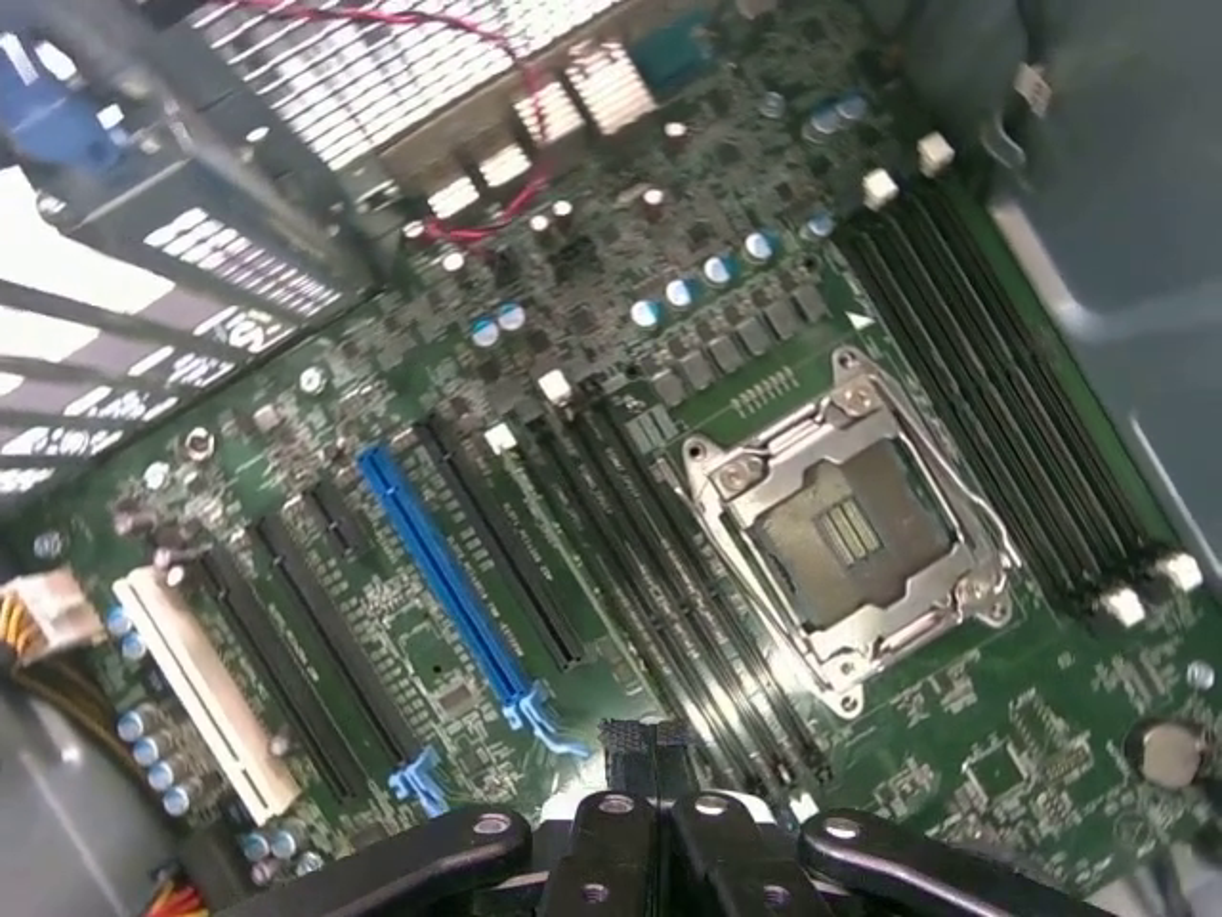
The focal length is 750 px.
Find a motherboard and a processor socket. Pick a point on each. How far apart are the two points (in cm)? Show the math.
Motherboard: pixel (736, 449), depth ≈ 24.0 cm
Processor socket: pixel (854, 533), depth ≈ 24.4 cm
Difference in the image plane ≈ 4.8 cm
Depth difference = 24.4 - 24.0 = 0.4 cm
Total distance = sqrt(difference in the image plane^2 + depth difference^2) = sqrt(4.8^2 + 0.4^2) = 4.8 cm
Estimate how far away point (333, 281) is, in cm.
21.7
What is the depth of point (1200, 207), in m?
0.179
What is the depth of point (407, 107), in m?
0.197
